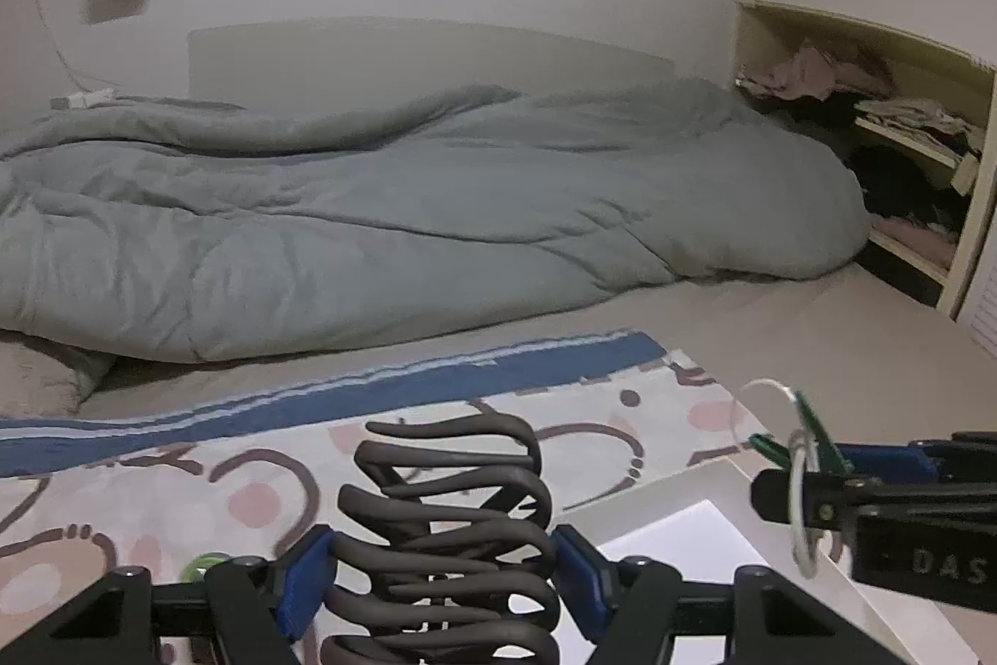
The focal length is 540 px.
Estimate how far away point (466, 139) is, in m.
0.873
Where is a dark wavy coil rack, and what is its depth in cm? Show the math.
Location: (458, 566)
Endpoints: (332, 550), (554, 546)
Size in pixels = √((554 − 332)² + (550 − 546)²) = 222 px
Actual size ≈ 5.5 cm
Distance from the camera = focal length × actual size / size in pixels = 540 × 5.5 / 222 = 13.4 cm
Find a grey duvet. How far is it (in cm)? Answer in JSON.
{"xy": [147, 229], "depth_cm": 56.2}
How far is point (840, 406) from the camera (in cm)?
59.2
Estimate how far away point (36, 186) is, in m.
0.515
